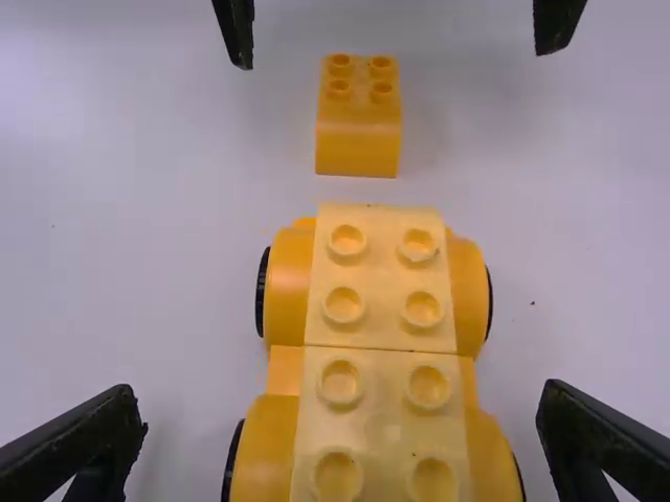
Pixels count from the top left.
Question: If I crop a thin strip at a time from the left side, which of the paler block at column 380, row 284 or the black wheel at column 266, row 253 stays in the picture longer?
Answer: The paler block.

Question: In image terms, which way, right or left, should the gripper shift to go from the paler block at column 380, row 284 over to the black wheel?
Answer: Left.

